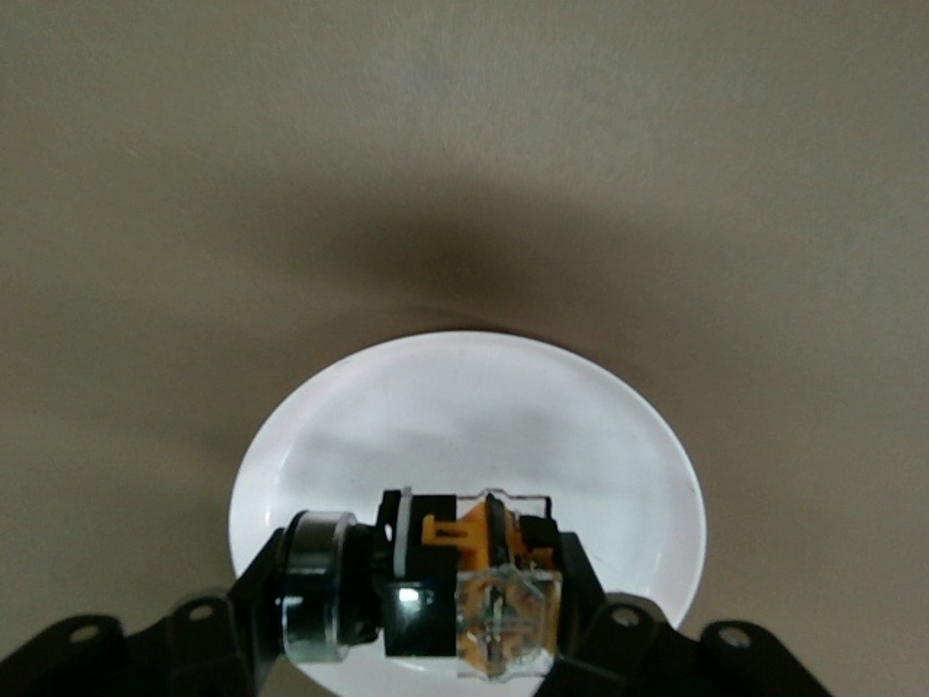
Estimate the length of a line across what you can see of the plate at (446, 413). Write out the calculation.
Actual span ≈ 16.7 cm
Opposite edges: (252, 440), (699, 492)
Span in the image = √((699 - 252)² + (492 - 440)²) = 450 px
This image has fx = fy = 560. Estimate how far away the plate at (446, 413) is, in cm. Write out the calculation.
Depth = focal length × actual span / span in the image = 560 × 16.7 / 450 = 20.8 cm
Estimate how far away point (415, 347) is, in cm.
20.2
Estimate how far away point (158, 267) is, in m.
0.21
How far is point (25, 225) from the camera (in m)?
0.20
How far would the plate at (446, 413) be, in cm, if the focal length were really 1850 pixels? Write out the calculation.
Depth = focal length × actual span / span in the image = 1850 × 16.7 / 450 = 68.7 cm
